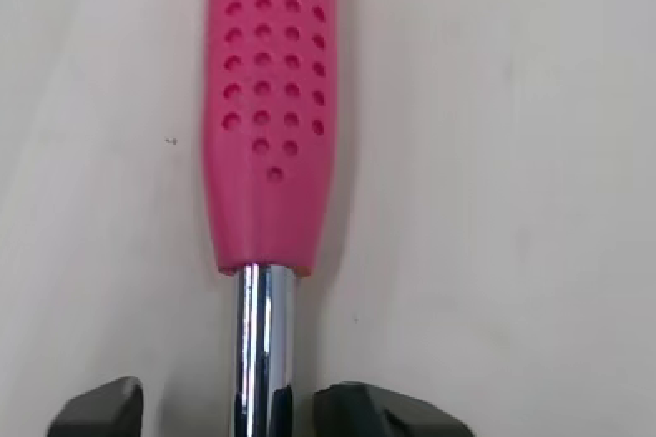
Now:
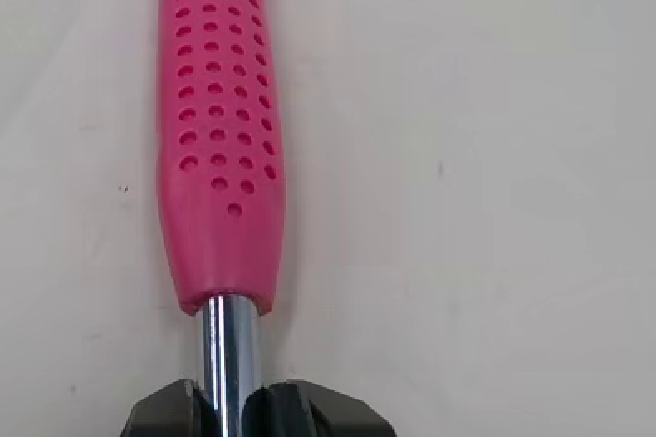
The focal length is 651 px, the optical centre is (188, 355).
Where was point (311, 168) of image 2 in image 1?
[359, 93]
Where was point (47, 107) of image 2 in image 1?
[81, 56]
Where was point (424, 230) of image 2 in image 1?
[483, 150]
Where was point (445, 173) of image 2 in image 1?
[507, 80]
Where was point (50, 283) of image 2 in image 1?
[109, 248]
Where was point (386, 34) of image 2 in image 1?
out of view
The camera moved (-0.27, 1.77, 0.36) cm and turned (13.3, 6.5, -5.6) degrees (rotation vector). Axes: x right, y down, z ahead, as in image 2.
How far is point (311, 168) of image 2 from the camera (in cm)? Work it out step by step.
Match in image 1: (359, 93)
Lens distortion: small
With the camera's turn undone = (359, 93) rotated by (-13.3, -6.5, 5.6) degrees = (290, 273)
Parallax in y = 273 − 168 = 105 px
Pixels from centre = 273 − 355 = -82 px
Depth = (focal length × move down − pixels from centre × move ahead) / parallax = (651 × 1.77 − (-82) × 0.36) / 105 = (1152.27 − (-29.52)) / 105 = 1181.79 / 105 = 11.3 cm
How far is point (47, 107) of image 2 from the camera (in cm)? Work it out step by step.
Match in image 1: (81, 56)
Lens distortion: small
With the camera's turn undone = (81, 56) rotated by (-13.3, -6.5, 5.6) degrees = (36, 208)
Parallax in y = 208 − 107 = 101 px
Pixels from centre = 208 − 355 = -147 px
Depth = (focal length × move down − pixels from centre × move ahead) / parallax = (651 × 1.77 − (-147) × 0.36) / 101 = (1152.27 − (-52.92)) / 101 = 1205.19 / 101 = 11.9 cm
